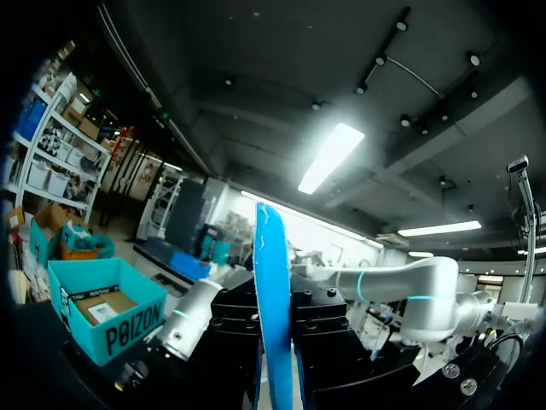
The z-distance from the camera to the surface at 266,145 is 3.05 m.
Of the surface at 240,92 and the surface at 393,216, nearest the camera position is the surface at 240,92.
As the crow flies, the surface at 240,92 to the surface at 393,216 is 3.91 m.
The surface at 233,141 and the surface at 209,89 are 1.30 m apart.
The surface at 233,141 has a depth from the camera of 3.33 m.
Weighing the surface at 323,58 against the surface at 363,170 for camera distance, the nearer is the surface at 323,58.
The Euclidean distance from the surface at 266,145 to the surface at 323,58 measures 1.95 m.
